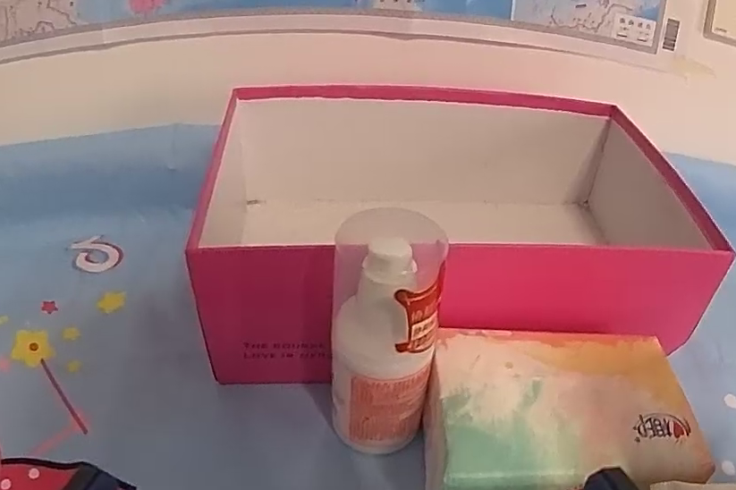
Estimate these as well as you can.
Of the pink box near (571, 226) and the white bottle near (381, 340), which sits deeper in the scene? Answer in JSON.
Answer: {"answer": "pink box"}
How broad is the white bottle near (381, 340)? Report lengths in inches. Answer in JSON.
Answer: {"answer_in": 1.6}
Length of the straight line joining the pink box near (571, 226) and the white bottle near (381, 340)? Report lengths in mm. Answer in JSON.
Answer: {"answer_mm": 264}
